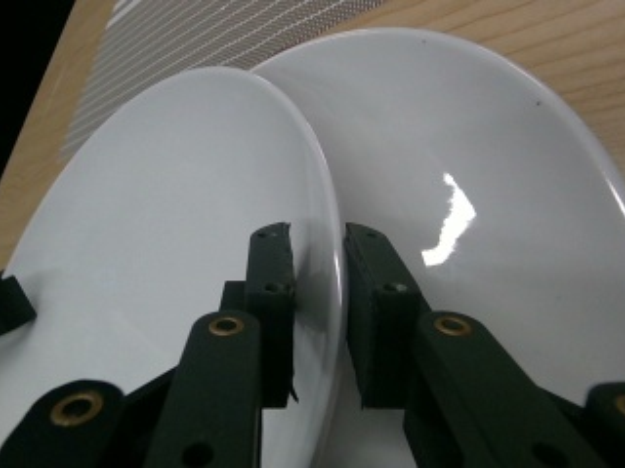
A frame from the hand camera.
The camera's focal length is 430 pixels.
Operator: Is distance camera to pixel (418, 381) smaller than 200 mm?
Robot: Yes.
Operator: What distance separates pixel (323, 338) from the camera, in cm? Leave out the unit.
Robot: 8.7
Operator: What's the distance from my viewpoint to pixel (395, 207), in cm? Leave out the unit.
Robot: 12.6
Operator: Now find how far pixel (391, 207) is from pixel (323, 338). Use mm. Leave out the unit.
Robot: 53
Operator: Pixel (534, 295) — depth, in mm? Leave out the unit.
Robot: 100
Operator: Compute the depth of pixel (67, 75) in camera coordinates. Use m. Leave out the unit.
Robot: 0.452
